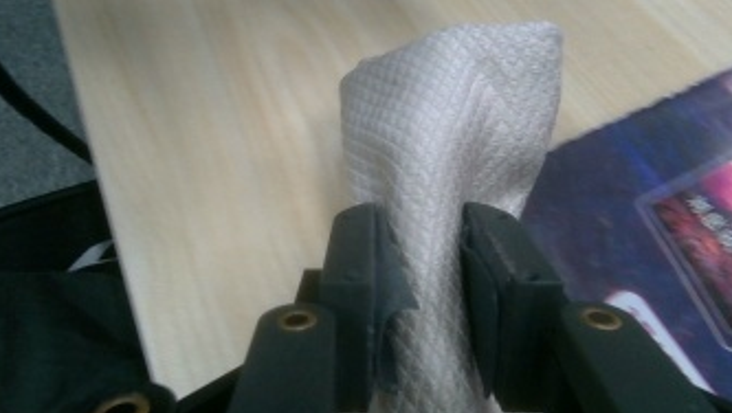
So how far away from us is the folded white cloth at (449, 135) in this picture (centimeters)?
Somewhere near 8.6 centimeters.
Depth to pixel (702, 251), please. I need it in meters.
Somewhere near 0.117 meters.
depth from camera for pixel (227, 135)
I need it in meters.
Estimated at 0.143 meters.
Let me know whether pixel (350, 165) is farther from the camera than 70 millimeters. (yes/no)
yes
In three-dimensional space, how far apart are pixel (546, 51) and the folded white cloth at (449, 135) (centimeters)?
It comes to 3.1 centimeters.
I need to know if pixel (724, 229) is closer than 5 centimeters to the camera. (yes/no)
no
